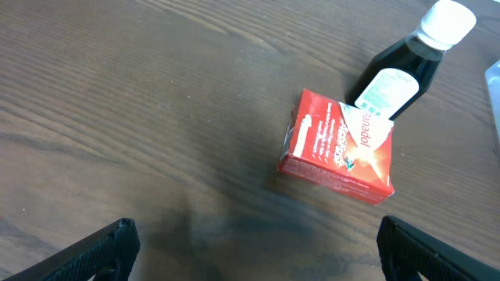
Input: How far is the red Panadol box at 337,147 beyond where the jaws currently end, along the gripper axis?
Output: approximately 104 millimetres
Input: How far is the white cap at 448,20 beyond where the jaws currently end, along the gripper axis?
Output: approximately 123 millimetres
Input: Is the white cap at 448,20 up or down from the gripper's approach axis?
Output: up
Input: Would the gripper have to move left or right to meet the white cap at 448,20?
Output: right
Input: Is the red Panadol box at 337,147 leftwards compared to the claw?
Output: no
